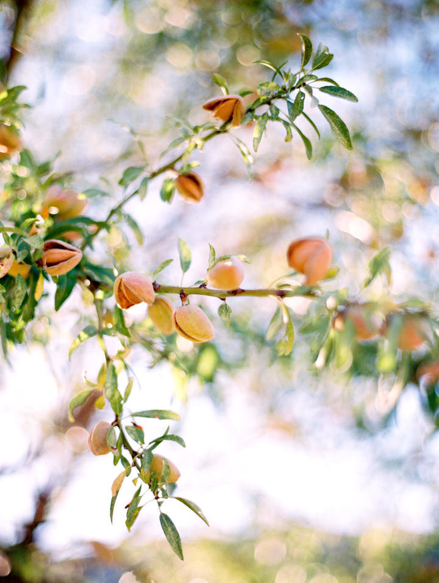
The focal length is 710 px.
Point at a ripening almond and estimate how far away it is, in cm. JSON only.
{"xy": [310, 257], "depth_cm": 59.7}
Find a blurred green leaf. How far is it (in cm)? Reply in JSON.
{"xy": [171, 535], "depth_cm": 52.8}
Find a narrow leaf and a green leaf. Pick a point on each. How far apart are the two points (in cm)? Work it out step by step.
Narrow leaf: at (157, 414), depth ≈ 59.0 cm
Green leaf: at (113, 390), depth ≈ 56.8 cm
Offset in the image plane ≈ 4.1 cm
Depth offset = 59.0 - 56.8 = 2.2 cm
Straight-line distance = √(offset in the image plane² + depth offset²) = √(4.1² + 2.2²) = 4.7 cm
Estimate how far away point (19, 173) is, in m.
0.747
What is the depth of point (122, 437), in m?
0.566
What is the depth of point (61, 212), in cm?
72.0
